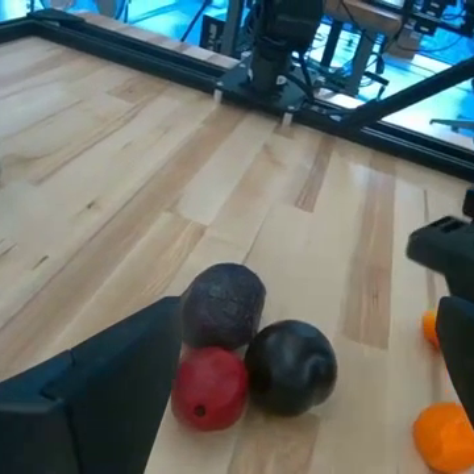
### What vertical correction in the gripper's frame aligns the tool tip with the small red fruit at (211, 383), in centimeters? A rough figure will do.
Down: 10 cm.

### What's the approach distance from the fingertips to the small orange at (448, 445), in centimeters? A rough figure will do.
10 cm.

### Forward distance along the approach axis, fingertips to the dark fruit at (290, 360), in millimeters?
117 mm.

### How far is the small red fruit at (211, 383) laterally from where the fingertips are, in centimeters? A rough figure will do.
Left: 5 cm.

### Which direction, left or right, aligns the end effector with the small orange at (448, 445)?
Right.

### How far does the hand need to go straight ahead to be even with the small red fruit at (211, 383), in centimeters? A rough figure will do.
9 cm.

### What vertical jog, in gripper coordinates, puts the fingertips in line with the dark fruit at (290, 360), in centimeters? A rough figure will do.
Down: 10 cm.

